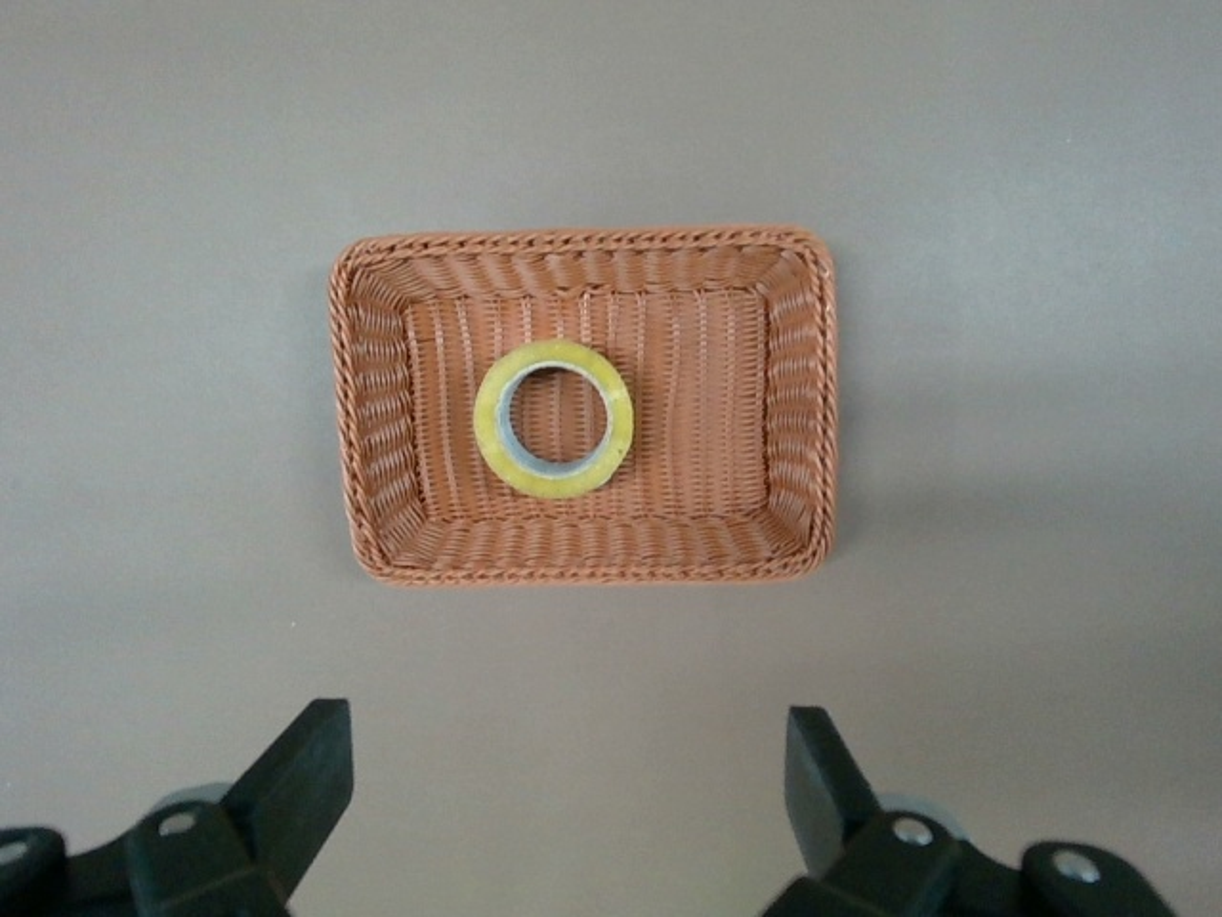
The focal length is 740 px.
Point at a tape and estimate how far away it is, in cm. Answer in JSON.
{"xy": [556, 417], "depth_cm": 57.1}
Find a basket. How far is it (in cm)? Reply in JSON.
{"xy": [373, 413], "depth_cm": 53.6}
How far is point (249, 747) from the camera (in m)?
0.61
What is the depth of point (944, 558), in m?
0.58
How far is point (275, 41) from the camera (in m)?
0.54
